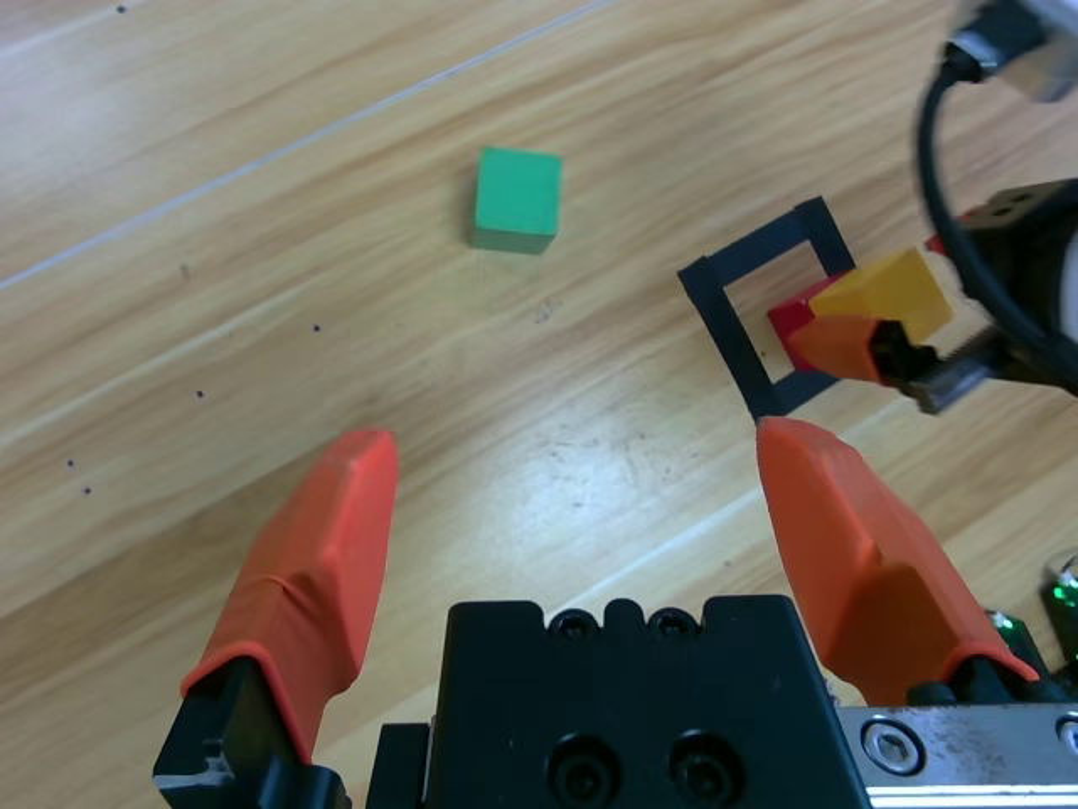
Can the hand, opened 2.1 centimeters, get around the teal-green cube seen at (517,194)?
no
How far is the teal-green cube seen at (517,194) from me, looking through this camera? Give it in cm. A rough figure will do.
32 centimeters
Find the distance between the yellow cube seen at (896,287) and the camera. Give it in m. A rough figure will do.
0.31 meters
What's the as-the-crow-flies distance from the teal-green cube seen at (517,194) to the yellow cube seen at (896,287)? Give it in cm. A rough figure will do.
19 centimeters
